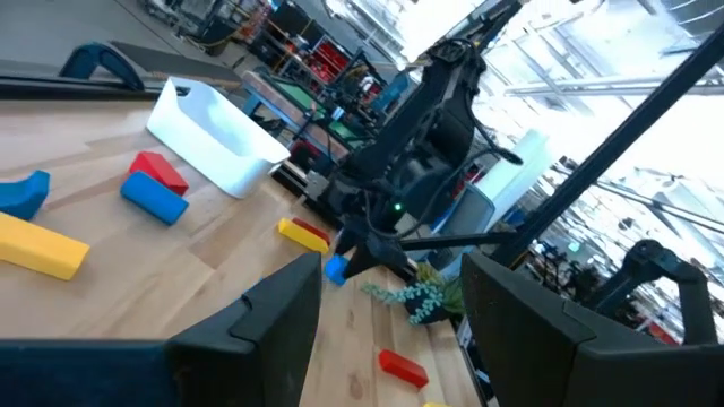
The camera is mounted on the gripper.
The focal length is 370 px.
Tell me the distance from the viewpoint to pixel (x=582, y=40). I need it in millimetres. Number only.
3534
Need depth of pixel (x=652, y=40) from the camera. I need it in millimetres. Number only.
2881
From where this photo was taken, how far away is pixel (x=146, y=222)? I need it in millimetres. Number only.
382
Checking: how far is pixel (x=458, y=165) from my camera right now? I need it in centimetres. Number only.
48.7
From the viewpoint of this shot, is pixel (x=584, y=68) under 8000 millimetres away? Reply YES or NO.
YES
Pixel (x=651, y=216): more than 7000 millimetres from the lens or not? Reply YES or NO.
NO
